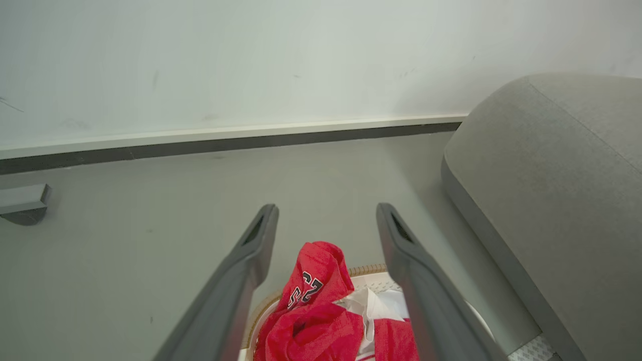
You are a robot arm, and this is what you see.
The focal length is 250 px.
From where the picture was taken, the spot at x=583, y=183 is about 13.7 inches away.
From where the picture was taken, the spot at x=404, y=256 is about 3.1 inches away.
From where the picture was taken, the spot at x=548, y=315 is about 16.6 inches away.
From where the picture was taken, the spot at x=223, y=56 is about 18.5 inches away.
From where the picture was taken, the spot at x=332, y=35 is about 19.6 inches away.
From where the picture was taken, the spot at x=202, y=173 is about 23.2 inches away.
